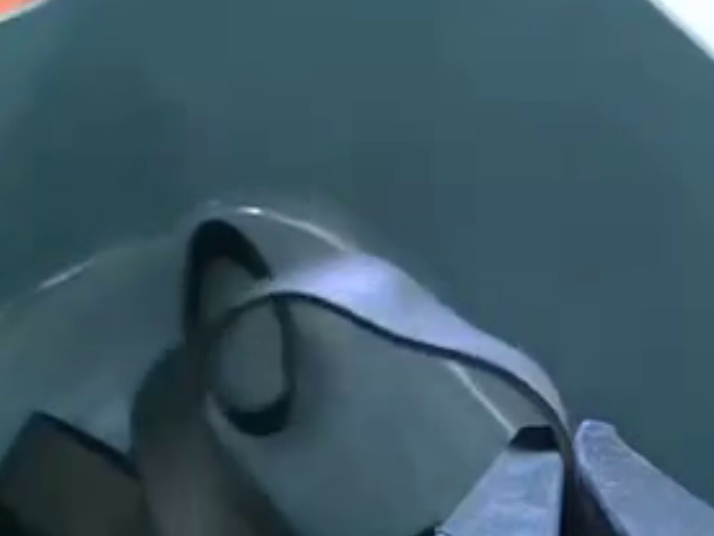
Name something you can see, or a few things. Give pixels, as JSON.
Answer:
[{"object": "dark band", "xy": [399, 306]}]

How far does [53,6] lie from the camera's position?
18.1cm

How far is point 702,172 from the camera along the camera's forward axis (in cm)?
14.8

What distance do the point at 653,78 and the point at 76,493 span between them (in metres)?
0.148

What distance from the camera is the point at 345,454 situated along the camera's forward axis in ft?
0.691

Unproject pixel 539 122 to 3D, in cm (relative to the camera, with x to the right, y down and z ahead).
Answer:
(3.9, -3.0, 17.5)

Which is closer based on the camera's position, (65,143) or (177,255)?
(65,143)

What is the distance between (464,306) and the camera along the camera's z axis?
0.227 meters

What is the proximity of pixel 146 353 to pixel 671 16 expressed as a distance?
0.486 ft

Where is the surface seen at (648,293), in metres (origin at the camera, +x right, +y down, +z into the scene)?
(0.063, 0.005, 0.173)

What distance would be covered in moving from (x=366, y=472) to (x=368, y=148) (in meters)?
0.083

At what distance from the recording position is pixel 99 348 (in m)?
0.222

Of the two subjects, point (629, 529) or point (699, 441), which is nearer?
point (629, 529)

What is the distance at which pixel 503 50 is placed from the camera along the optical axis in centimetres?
17.3

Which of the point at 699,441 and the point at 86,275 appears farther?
the point at 86,275

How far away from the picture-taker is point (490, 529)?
0.072m

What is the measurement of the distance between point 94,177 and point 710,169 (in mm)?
145

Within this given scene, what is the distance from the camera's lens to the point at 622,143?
0.160m
